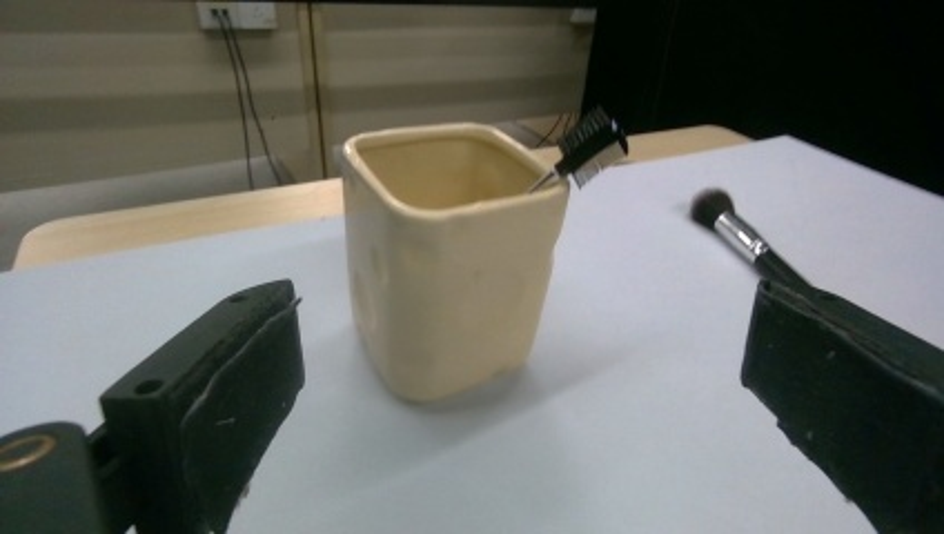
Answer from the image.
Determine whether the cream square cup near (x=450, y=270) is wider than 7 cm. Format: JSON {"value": true}
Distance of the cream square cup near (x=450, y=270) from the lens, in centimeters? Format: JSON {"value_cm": 18}
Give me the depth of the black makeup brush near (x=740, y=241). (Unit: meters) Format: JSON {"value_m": 0.37}
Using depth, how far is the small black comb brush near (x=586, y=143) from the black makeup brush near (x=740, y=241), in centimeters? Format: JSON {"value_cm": 24}
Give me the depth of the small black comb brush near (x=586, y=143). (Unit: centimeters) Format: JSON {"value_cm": 19}
